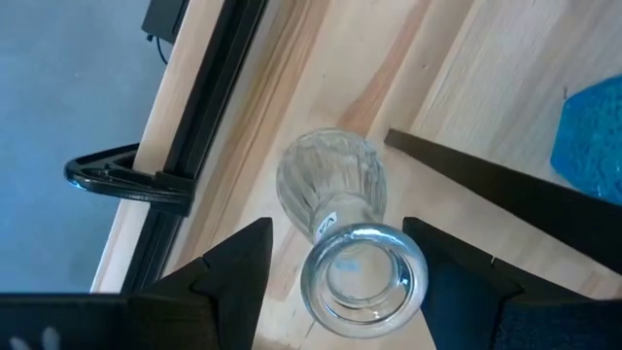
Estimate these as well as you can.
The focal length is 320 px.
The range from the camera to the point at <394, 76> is 210 millimeters.
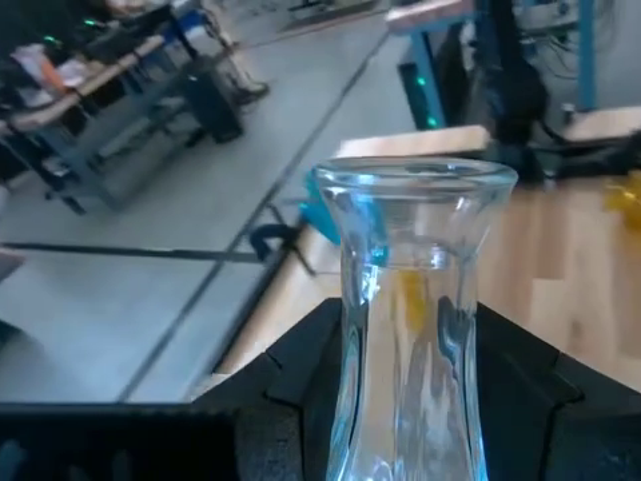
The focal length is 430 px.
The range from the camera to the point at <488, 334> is 82 millimeters.
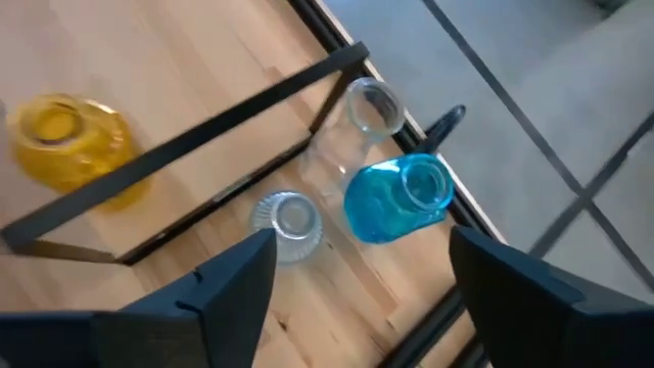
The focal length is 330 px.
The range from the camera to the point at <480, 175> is 1544 millimeters.
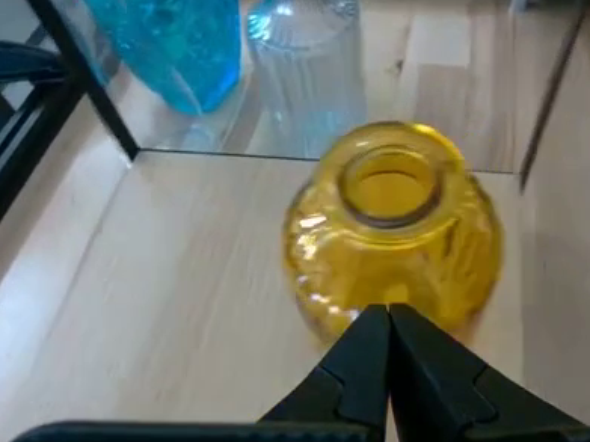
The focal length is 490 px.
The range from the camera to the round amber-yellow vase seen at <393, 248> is 118 millimeters.
